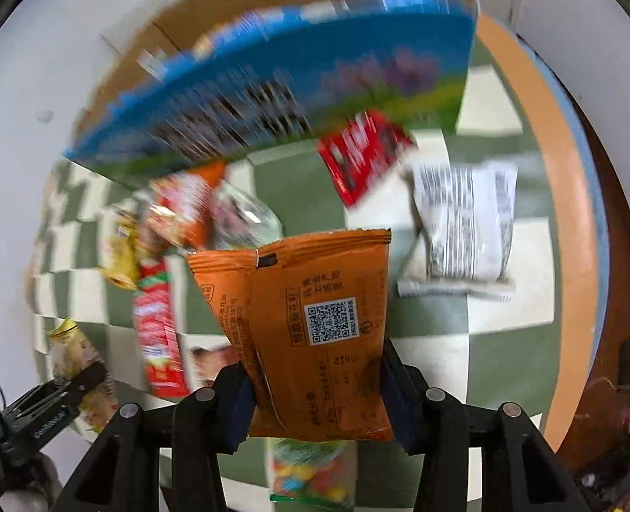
(1) Tell me the distance from the camera to point (x=380, y=283). (Unit: centimeters)
Solution: 8.6
(2) If you measured from the camera, would point (x=167, y=190) or point (x=490, y=288) be closer?
Solution: point (x=490, y=288)
(3) Now find how far point (x=167, y=190) is from point (x=284, y=293). (Unit: centimeters)
Solution: 18.7
(4) Point (x=330, y=93) vs point (x=142, y=164), which is nearer the lens?
Solution: point (x=330, y=93)
(5) Between point (x=330, y=93) and point (x=511, y=120), what's the distance, in centimeters?
Solution: 14.9
(6) Report the depth value at point (x=284, y=293). (Unit: centimeters)
Solution: 8.6
(7) What's the distance to point (x=511, y=120) from the camera position, in centimeters?
Solution: 15.4
(8) How far apart are point (x=490, y=288) and point (x=380, y=283) in real space, point to point, in centimeters?
Solution: 11.3
